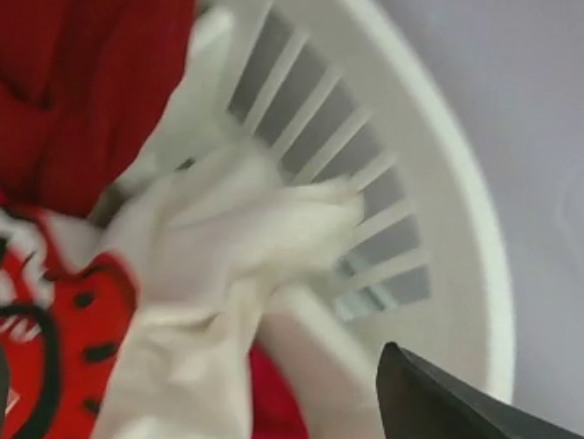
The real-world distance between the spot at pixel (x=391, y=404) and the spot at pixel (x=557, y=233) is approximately 162 mm.
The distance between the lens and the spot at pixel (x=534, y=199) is 276 mm.
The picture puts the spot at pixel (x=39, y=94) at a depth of 271 mm.
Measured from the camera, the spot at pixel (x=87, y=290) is 246 mm away.
